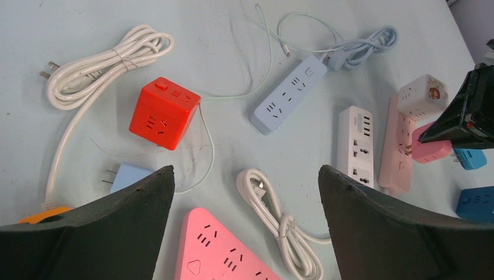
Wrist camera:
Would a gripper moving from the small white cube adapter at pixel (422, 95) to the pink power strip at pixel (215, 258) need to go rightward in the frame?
No.

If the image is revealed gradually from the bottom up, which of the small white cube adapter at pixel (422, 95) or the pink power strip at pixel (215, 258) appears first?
The pink power strip.

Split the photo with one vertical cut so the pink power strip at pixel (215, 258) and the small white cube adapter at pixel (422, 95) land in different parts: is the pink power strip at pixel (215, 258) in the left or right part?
Left.

